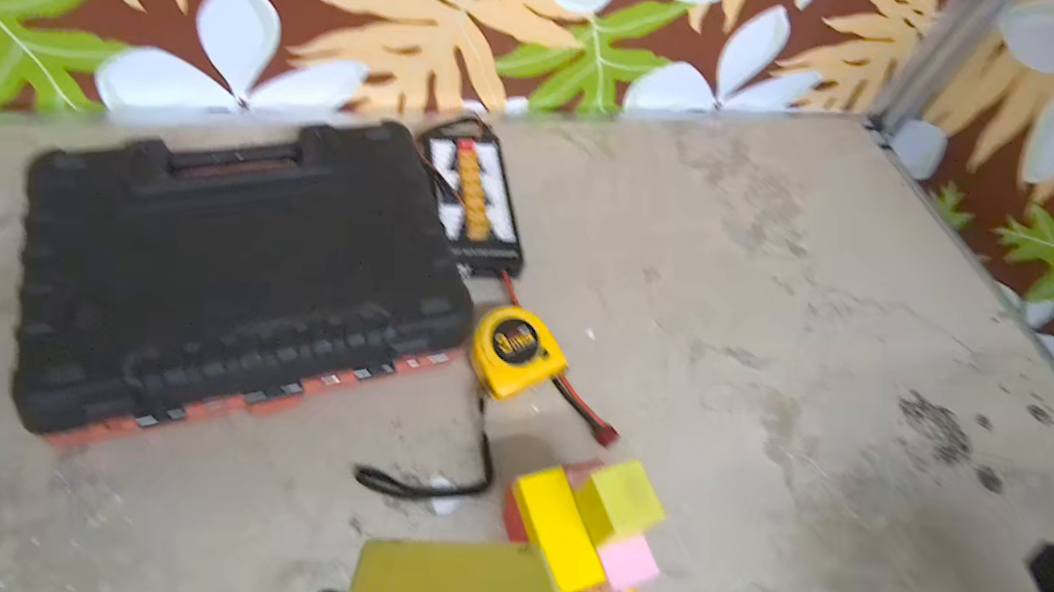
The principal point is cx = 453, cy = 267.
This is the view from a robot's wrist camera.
1. Taking the camera as the origin, where is the yellow tape measure? Express it as x, y, z in inches along x right, y down, z forward.
(1.7, 2.3, 17.5)
